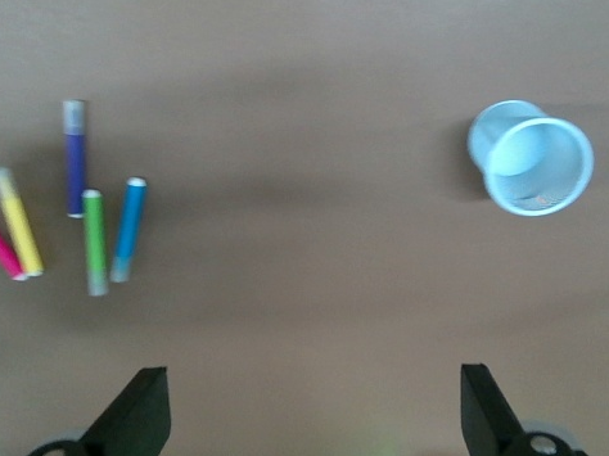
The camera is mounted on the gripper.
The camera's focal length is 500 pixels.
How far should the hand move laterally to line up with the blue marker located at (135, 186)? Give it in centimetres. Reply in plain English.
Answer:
Maybe 21.7 cm to the left.
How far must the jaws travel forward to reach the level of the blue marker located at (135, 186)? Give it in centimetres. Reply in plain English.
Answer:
Around 38.2 cm forward.
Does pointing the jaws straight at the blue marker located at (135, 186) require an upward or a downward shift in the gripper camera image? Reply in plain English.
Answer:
Up, toward the blue marker located at (135, 186).
